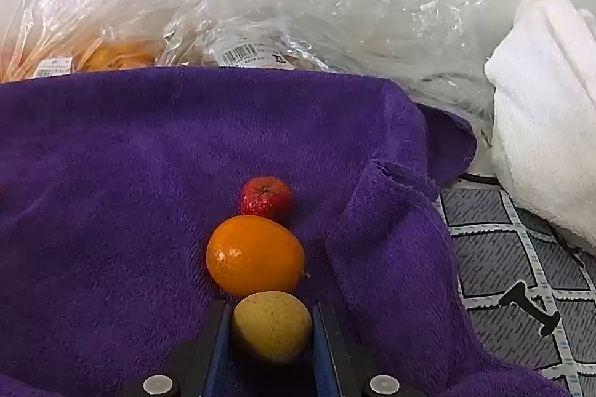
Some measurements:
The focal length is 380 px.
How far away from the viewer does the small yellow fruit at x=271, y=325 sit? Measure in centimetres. About 10.6cm
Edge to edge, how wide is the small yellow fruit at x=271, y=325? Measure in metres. About 0.024m
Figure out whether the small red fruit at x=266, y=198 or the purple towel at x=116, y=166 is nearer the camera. The small red fruit
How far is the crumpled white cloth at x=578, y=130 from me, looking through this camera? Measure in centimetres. About 13.7cm
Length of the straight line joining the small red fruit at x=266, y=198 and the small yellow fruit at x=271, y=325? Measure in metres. About 0.067m
